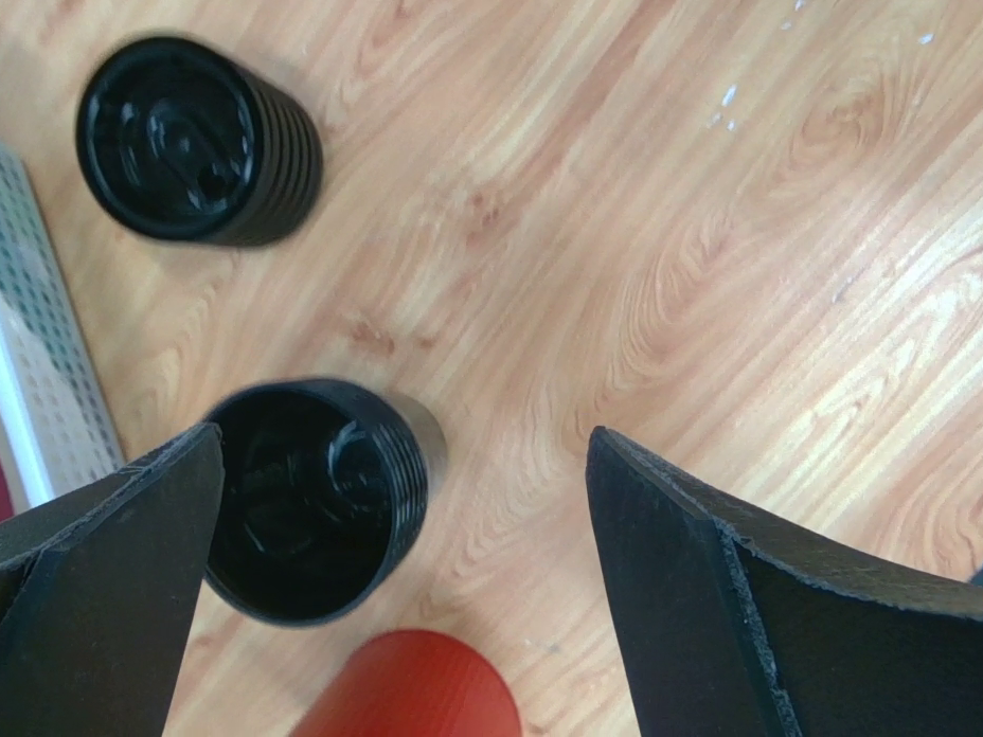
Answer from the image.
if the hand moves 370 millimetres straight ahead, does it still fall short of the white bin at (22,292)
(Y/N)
N
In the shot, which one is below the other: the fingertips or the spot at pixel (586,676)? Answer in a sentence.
The spot at pixel (586,676) appears below the fingertips in the shot.
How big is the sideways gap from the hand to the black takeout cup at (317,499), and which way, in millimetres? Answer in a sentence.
The left-right offset of the black takeout cup at (317,499) with respect to the end effector is 41 millimetres to the left.
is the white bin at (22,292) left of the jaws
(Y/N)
Y
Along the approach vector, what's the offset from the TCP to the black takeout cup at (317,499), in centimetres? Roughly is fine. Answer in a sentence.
Ignoring sideways offset, the black takeout cup at (317,499) is ahead of the fingertips along the gripper's axis by 7 centimetres.
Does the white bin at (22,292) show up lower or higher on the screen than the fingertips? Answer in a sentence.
In the picture, the white bin at (22,292) appears higher than the fingertips.
